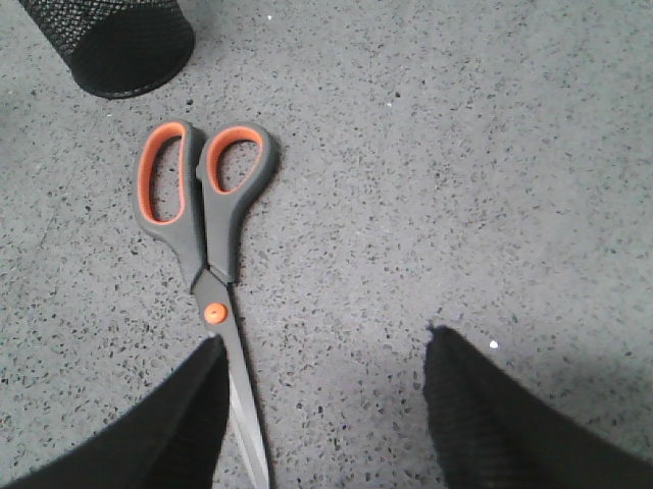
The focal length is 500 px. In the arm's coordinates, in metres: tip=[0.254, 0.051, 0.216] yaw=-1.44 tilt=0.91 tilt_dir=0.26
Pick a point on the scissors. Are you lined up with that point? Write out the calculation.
Scissors: pixel (202, 234)
Spot straight below the gripper: (375, 438)
Gap right in the image ≈ -0.079 m
Gap up in the image ≈ 0.098 m
Image right, in the arm's axes = (cos(yaw), sin(yaw)) = (cos(-1.44), sin(-1.44)) = (0.130, -0.991)
Image up, in the arm's axes = (-sin(yaw), cos(yaw)) = (0.991, 0.130)
Move = gap right × image right + gap up × image up = -0.079 × (0.130, -0.991) + 0.098 × (0.991, 0.130) = (0.087, 0.091) m
New position = tip + move = (0.254, 0.051) + (0.087, 0.091) = (0.341, 0.142) m
Distance to move = √(0.087² + 0.091²) = 0.126 m
Lined up (within 0.02 m)? 0.126 ≥ 0.02, so no
